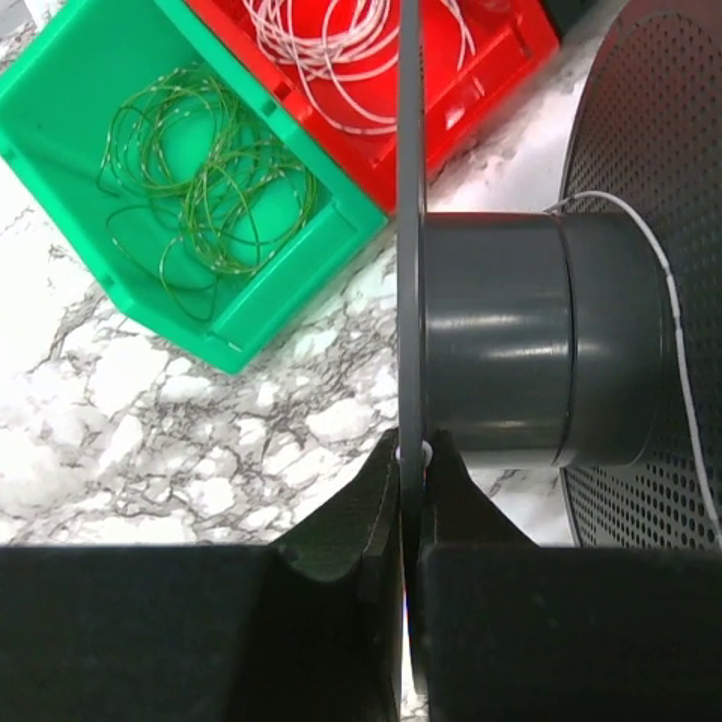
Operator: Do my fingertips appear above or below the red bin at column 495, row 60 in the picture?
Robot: The fingertips appear below the red bin at column 495, row 60 in the picture.
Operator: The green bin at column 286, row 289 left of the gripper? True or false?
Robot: True
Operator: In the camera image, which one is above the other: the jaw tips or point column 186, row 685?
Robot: The jaw tips appear above point column 186, row 685 in the camera image.
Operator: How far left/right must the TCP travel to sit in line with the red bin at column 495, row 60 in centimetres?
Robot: From here, 3.1 centimetres to the right.
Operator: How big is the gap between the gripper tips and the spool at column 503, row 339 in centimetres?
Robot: 3.5 centimetres from the fingertips.
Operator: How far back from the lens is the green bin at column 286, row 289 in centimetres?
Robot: It's roughly 30.5 centimetres from the lens.
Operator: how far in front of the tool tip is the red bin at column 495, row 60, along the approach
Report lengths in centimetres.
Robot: Around 21.6 centimetres to go.
